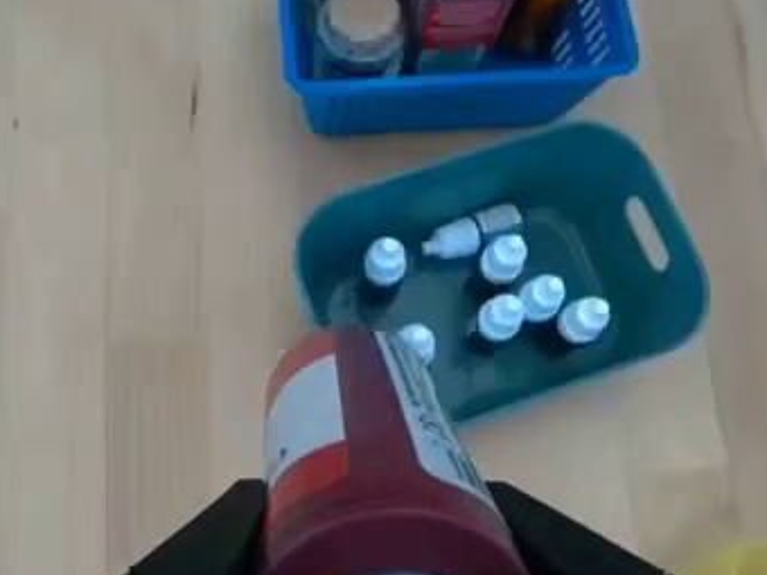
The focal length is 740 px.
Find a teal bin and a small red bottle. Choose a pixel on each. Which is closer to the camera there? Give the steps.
Teal bin: at (571, 172), depth ≈ 32.4 cm
Small red bottle: at (382, 506), depth ≈ 7.8 cm
Depths: 7.8 < 32.4
Closer: small red bottle
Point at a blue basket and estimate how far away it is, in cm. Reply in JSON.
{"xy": [497, 98], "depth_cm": 32.9}
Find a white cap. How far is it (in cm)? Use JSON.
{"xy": [587, 314], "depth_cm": 30.0}
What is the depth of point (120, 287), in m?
0.344
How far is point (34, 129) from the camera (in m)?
0.360
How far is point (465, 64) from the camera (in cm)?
34.8
